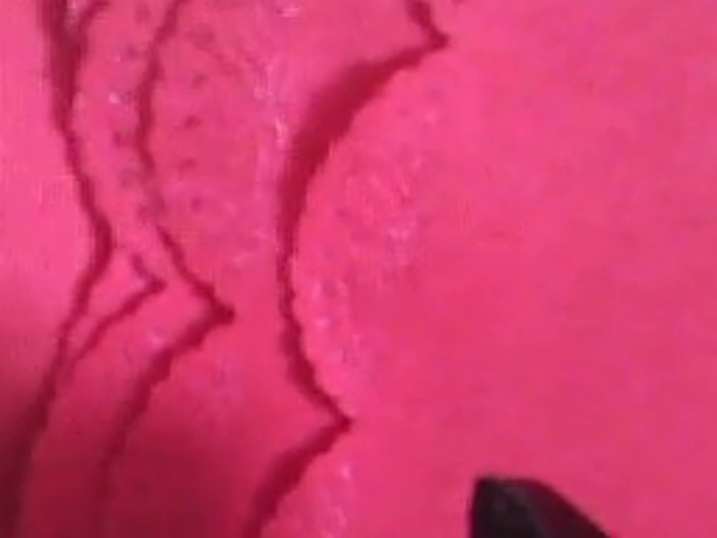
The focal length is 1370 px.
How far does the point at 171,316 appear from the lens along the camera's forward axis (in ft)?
0.396

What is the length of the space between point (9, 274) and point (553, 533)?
4.9 cm

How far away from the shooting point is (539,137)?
12.9 cm

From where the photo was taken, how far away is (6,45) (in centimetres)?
10.9

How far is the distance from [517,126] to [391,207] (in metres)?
0.014

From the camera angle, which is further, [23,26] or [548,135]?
[548,135]

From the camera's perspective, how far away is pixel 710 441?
0.149 metres

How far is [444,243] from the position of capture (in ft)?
0.425

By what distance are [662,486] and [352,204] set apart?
4.9cm

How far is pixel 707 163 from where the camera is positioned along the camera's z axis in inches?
5.36

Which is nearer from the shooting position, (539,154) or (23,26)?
(23,26)

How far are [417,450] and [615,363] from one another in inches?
0.85

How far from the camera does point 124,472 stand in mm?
121

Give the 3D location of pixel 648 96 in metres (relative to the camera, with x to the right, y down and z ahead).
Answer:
(0.026, -0.016, 0.132)

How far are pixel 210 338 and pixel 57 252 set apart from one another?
16 millimetres

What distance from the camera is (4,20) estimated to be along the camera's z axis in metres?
0.108

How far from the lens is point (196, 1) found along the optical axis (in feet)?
0.367

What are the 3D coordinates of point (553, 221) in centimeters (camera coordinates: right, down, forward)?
(1.8, -0.5, 13.3)

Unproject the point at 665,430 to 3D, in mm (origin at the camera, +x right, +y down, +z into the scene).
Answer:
(30, 16, 146)
